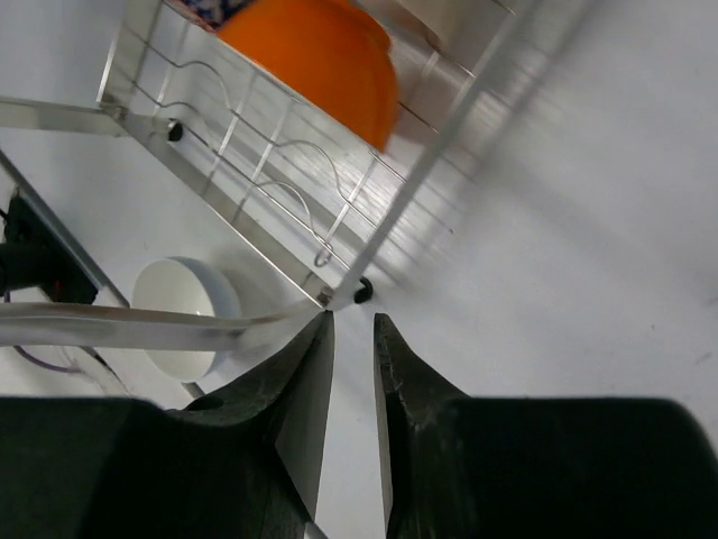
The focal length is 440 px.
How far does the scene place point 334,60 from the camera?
0.737ft

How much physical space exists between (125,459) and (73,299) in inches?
25.71

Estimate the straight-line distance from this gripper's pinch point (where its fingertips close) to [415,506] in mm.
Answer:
92

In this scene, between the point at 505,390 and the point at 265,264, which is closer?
the point at 505,390

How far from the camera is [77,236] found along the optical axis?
1.851 ft

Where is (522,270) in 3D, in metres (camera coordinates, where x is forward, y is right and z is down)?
(0.313, 0.110, 0.002)

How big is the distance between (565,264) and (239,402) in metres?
0.274

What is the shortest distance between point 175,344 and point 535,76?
0.278m

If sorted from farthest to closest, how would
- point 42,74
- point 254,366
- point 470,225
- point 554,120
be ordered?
1. point 42,74
2. point 254,366
3. point 470,225
4. point 554,120

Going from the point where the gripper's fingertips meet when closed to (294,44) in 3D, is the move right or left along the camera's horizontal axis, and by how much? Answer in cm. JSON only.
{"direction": "left", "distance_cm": 3.2}

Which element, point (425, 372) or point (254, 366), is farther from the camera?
point (254, 366)

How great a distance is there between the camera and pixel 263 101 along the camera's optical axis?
0.392 m

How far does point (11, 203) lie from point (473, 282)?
2.122 feet

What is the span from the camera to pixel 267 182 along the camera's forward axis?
1.328ft

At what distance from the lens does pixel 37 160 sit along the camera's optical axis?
0.577 metres

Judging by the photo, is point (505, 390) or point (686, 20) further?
point (505, 390)

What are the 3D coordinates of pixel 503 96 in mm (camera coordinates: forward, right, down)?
(299, 92, -117)

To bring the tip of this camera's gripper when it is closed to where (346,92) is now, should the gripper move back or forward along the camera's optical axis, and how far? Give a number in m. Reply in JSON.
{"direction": "forward", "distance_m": 0.079}

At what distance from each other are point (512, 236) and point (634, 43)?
0.446 feet

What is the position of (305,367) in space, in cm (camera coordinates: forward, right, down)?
(10.7, -1.5, 2.4)

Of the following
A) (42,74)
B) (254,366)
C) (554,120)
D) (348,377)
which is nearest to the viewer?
(554,120)

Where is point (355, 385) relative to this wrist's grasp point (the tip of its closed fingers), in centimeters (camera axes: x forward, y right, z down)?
(24.9, -0.7, 8.8)

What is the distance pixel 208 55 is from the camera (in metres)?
0.411

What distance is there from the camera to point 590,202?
0.286 m

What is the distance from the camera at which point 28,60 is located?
0.546m

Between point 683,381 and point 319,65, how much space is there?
291 mm

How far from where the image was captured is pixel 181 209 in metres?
0.465
